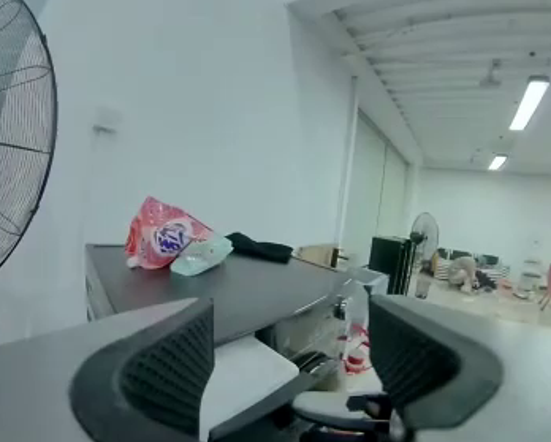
Between point x=323, y=8 and point x=496, y=290, what's closest to the camera?
(A) point x=323, y=8
(B) point x=496, y=290
A
Distance from point x=450, y=236 to point x=224, y=244?
(A) 5.24 m
(B) 2.91 m
A
Give me the range from the camera to point x=224, y=217.
(A) 2.96 m
(B) 1.95 m
(C) 0.85 m
(D) 1.29 m
D
In this picture, how far from the camera is point x=224, y=244?
(A) 1.81 m
(B) 0.63 m
(C) 1.07 m
B
Point x=450, y=236 vs point x=366, y=48: is the first one nearer the camera?
(A) Yes
(B) No
B
depth of point x=423, y=116
(A) 3.08 m
(B) 5.26 m
A
I want to know how far point x=224, y=217 is from point x=366, y=48.
(A) 2.25 m
(B) 4.38 m
A
